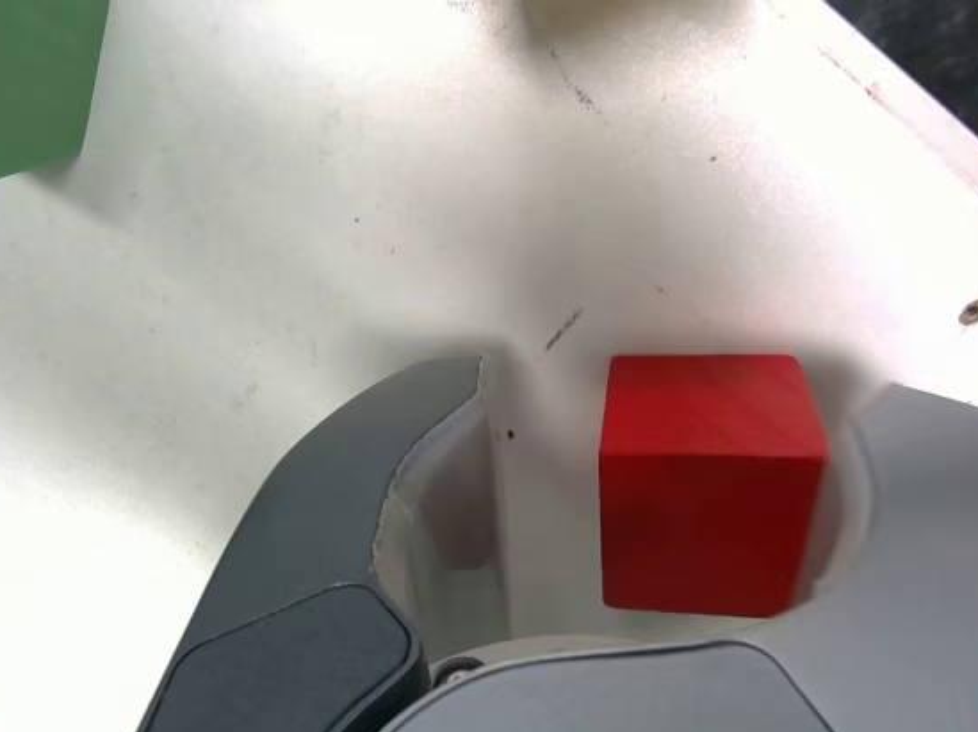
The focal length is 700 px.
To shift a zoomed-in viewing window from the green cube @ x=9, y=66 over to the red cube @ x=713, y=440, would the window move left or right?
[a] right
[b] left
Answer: a
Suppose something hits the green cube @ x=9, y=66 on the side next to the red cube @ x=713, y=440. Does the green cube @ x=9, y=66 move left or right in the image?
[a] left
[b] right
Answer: a
